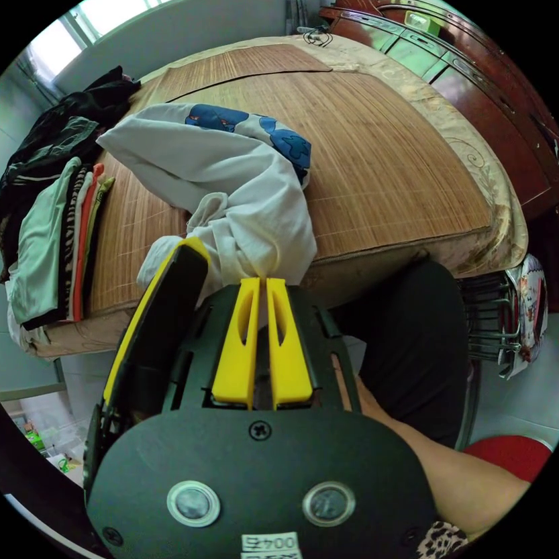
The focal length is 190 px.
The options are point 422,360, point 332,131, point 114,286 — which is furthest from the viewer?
point 332,131

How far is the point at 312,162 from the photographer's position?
1.108 feet

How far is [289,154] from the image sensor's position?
10.27 inches

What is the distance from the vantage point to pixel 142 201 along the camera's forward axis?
34.3cm

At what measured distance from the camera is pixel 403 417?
19.1cm

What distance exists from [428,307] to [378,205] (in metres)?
0.20

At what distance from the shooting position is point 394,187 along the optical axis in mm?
321

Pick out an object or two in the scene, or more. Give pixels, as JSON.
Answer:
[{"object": "wire rack", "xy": [498, 324]}, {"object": "white t-shirt", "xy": [230, 177]}]

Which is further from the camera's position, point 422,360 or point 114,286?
point 114,286

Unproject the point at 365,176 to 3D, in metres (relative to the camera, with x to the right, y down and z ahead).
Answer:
(0.176, -0.209, 0.328)

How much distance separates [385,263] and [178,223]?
39.4 centimetres

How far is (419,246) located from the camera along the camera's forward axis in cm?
29.7

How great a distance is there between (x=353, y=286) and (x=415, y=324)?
13.4 centimetres

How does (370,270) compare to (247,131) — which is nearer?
(247,131)

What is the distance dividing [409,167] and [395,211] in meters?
0.16

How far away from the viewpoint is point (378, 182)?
32.4cm

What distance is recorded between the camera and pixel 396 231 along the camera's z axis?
29.8 cm

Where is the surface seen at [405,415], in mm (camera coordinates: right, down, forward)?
(188, 191, 190)
